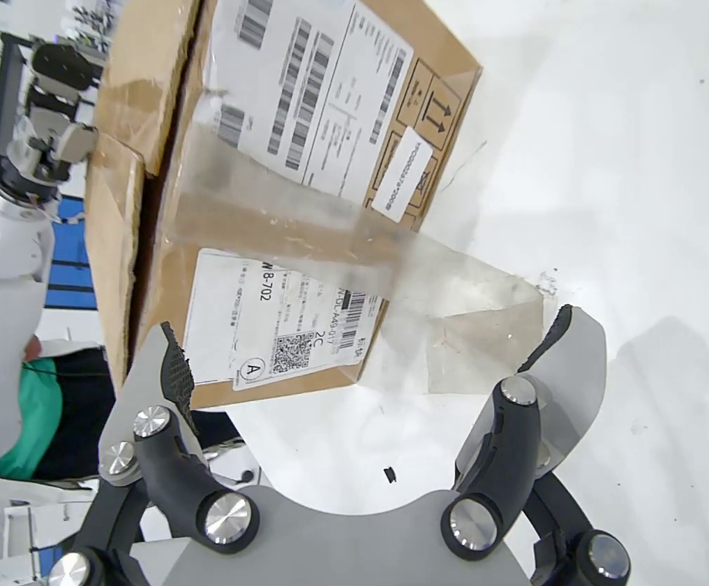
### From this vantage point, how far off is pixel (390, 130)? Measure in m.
Around 0.188 metres

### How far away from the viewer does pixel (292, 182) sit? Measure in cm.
Around 16.9 centimetres

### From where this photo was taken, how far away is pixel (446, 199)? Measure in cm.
Around 21.5 centimetres

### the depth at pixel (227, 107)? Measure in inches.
Around 5.5 inches

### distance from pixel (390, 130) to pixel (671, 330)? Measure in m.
Around 0.167 metres

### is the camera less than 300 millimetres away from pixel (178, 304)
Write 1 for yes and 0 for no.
1

